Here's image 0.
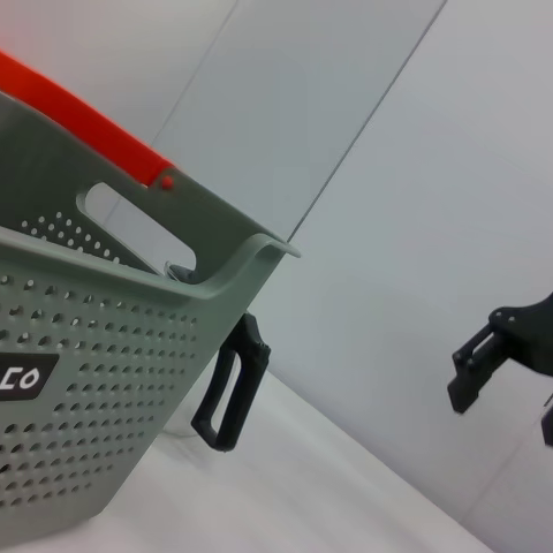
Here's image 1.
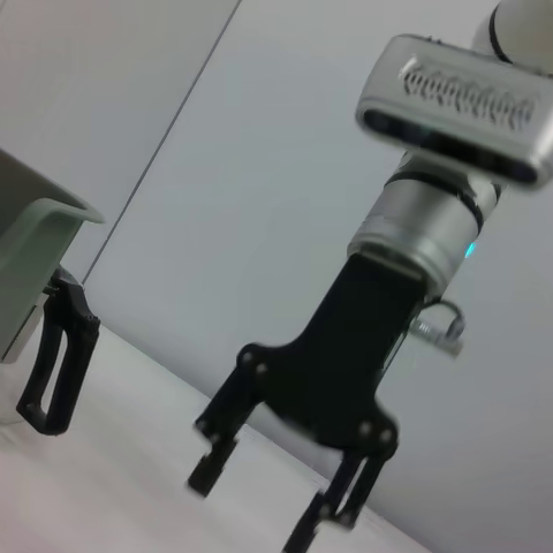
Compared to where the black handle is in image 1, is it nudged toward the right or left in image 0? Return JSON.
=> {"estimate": "right"}
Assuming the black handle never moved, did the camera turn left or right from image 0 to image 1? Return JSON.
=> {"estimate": "right"}
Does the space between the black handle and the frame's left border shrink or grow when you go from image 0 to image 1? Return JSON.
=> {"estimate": "shrink"}
